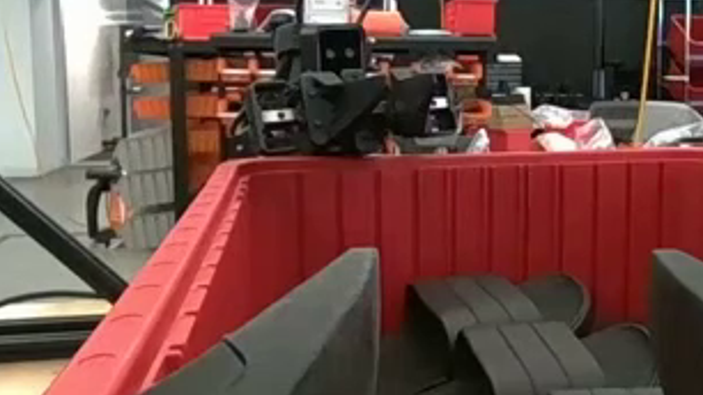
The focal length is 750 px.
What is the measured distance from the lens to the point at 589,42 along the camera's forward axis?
4649mm

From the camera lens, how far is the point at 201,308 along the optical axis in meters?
0.279

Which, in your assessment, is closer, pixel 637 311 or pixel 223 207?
pixel 223 207

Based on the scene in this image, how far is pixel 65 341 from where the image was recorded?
74.2 cm

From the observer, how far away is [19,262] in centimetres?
410.2

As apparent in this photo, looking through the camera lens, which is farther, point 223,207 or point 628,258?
point 628,258

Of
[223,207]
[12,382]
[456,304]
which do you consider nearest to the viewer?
[223,207]

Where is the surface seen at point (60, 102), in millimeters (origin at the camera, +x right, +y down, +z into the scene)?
(-2049, -693, 5537)

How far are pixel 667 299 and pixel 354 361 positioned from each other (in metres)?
0.041

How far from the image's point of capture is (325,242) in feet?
1.994

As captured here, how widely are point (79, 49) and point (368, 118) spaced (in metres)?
5.398

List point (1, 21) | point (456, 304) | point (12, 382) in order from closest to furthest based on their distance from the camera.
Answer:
point (456, 304)
point (12, 382)
point (1, 21)

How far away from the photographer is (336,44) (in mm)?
633

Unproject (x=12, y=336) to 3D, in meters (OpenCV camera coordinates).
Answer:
(-0.323, 0.132, 0.767)

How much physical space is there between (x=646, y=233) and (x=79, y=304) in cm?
59.9

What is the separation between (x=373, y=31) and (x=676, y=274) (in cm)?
227.7

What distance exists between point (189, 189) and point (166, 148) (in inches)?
6.78

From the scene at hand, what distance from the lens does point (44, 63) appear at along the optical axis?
546.1cm

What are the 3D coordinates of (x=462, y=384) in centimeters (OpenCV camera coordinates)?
(7.6, 12.4, 49.9)

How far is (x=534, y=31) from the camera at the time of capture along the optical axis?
4.670 metres

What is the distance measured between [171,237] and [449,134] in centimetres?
34.4

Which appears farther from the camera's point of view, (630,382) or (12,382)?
(12,382)

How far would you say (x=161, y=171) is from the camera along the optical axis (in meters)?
2.755
